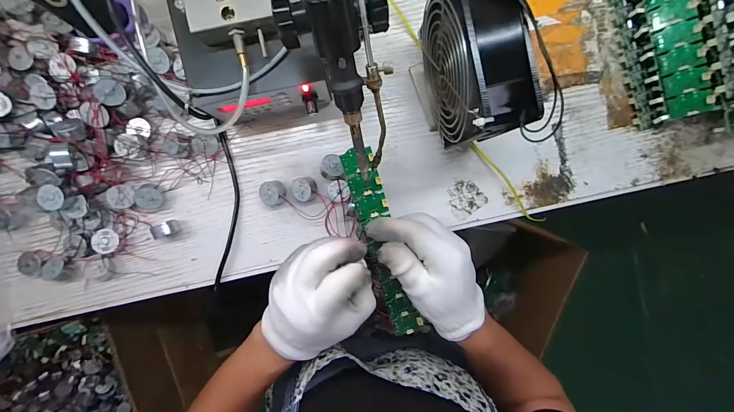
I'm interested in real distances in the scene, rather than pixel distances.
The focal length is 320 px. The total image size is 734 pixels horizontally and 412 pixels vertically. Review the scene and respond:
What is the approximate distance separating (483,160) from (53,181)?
0.413 meters

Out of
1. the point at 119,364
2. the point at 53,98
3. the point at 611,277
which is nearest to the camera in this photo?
the point at 53,98

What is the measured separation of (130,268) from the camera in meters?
0.330

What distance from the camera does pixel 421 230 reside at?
28.3cm

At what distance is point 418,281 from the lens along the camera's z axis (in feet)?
0.912

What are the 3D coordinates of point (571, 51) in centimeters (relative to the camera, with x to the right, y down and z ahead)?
(21.4, -16.1, 33.3)

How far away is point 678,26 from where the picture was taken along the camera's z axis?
11.87 inches

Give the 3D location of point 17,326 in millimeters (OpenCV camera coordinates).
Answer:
(-354, 123, 323)

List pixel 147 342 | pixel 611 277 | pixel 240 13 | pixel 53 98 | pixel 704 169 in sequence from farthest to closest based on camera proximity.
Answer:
pixel 611 277
pixel 147 342
pixel 704 169
pixel 53 98
pixel 240 13

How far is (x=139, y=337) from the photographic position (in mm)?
461

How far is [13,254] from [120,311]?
0.484ft

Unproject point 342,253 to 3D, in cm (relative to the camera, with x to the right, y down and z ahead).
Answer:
(-2.0, 3.9, 25.8)

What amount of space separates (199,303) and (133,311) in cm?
10.4

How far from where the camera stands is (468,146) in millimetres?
340

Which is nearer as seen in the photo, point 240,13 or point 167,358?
point 240,13

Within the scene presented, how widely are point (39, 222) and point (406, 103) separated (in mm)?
396

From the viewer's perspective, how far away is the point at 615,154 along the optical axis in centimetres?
34.2

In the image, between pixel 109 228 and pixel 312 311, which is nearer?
pixel 312 311

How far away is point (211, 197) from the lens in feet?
1.075

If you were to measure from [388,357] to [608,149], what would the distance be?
33.2 centimetres

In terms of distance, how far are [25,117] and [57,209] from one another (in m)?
0.092

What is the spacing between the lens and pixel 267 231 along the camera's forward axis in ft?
1.105

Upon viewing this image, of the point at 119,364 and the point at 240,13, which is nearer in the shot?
the point at 240,13
